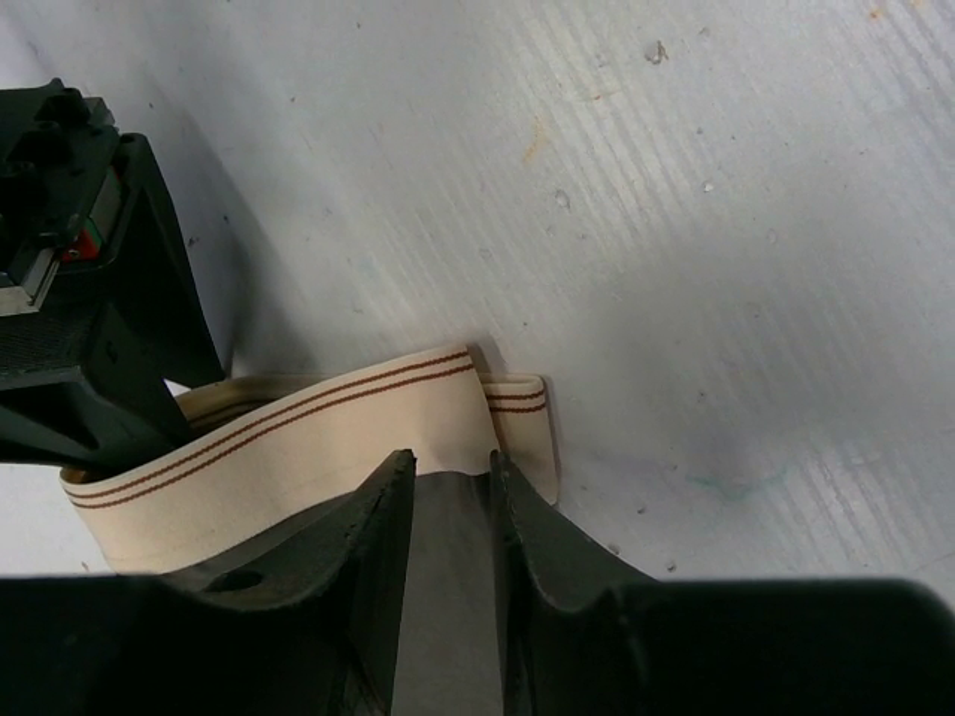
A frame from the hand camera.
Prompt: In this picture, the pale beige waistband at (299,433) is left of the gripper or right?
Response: left

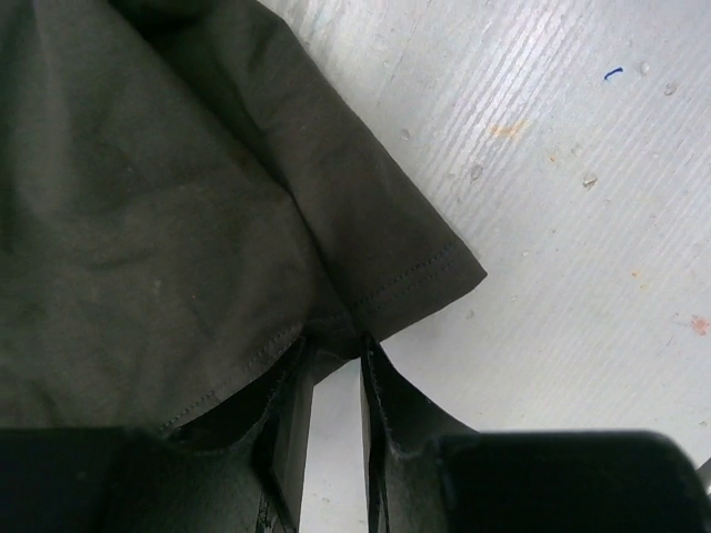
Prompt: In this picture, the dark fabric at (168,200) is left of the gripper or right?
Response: left

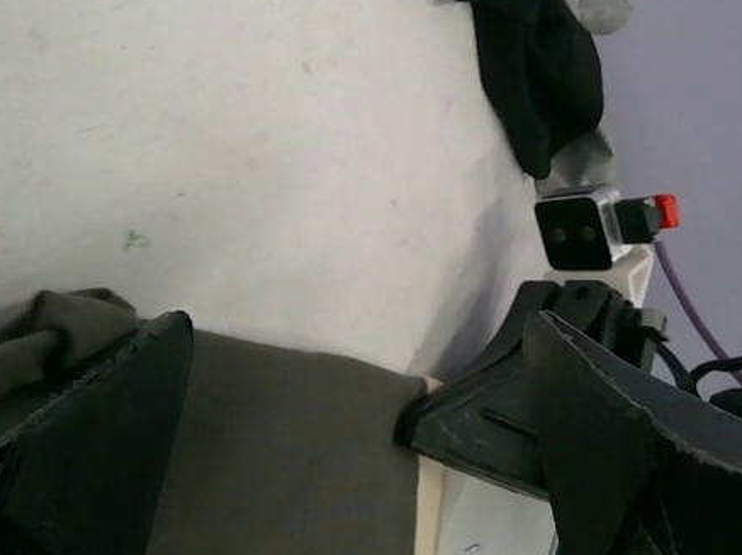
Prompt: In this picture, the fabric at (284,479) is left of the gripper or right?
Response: left

